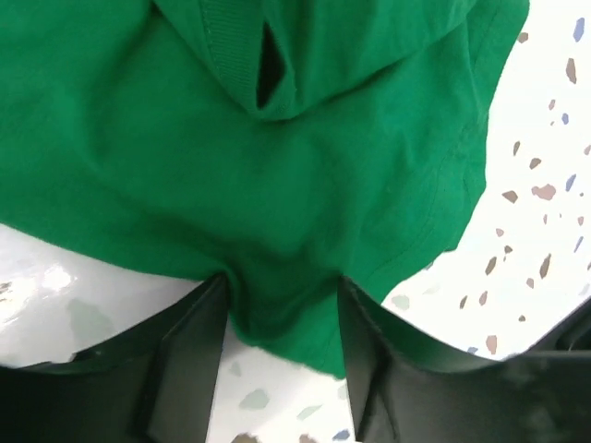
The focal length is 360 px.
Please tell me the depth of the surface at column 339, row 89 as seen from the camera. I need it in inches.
roughly 5.3 inches
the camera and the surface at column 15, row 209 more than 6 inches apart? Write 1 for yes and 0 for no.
0
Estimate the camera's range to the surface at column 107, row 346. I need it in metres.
roughly 0.077 metres
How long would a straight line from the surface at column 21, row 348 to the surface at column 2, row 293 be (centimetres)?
roughly 2.1 centimetres
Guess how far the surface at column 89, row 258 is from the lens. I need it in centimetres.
roughly 12.6 centimetres
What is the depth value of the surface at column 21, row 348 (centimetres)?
roughly 12.2 centimetres
